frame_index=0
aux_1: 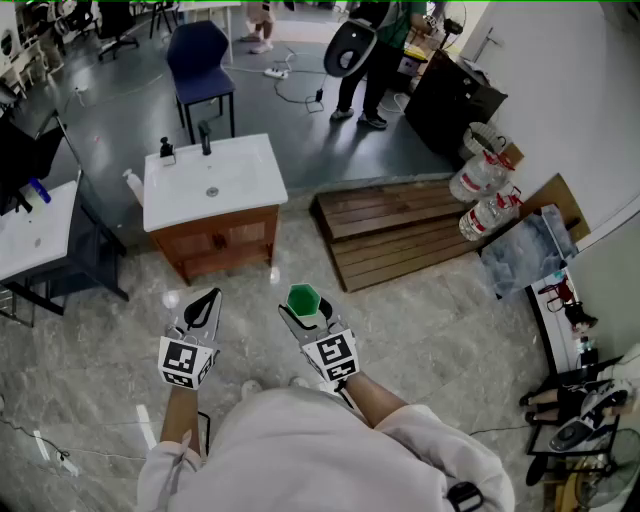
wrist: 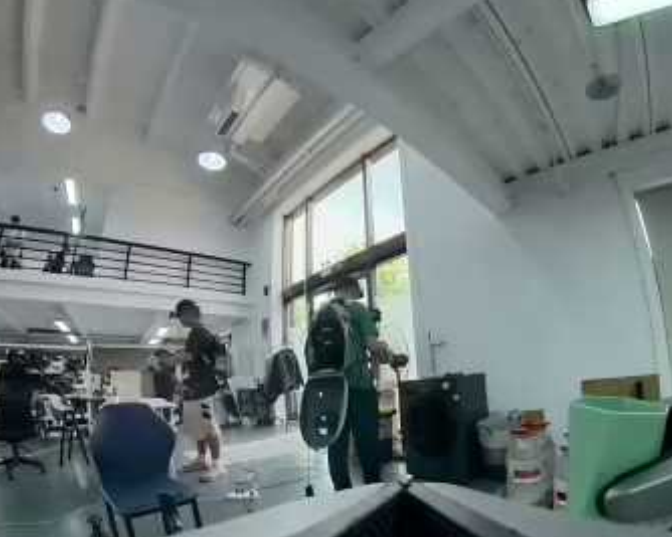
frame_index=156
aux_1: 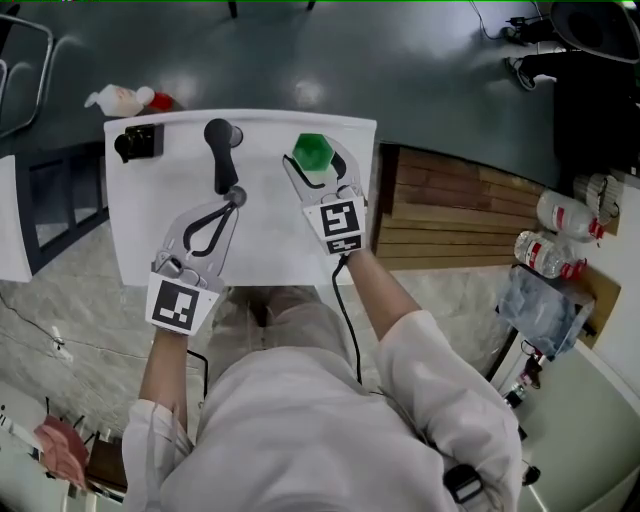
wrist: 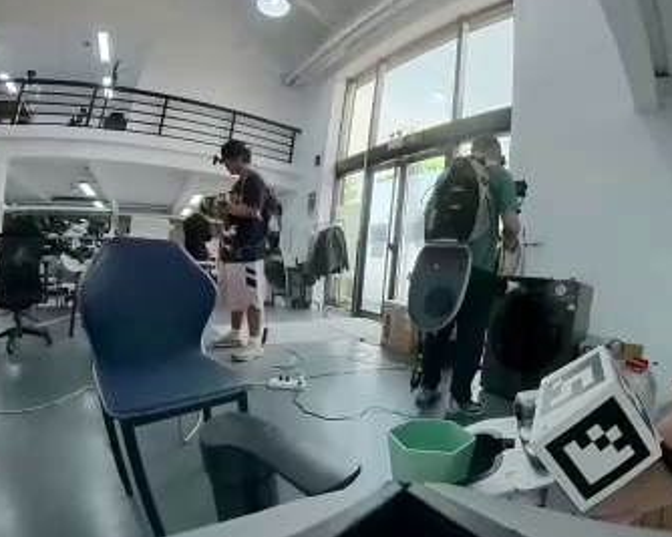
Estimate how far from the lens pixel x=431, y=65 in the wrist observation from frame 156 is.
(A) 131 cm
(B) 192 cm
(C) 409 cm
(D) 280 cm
C

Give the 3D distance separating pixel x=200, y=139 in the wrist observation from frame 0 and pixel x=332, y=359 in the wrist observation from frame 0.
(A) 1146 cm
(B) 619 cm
B

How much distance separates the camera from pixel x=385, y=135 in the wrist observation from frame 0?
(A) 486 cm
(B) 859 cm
A

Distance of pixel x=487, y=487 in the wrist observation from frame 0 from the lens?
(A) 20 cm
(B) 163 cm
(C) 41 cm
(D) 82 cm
B

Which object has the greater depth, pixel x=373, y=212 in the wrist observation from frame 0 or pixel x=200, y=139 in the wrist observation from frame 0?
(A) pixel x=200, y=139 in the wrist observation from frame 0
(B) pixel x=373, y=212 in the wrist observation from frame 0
A

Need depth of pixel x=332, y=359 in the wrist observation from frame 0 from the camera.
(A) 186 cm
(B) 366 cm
A

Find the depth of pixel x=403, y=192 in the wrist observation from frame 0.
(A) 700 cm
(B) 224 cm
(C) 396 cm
C

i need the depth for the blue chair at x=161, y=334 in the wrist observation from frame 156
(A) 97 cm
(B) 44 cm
A

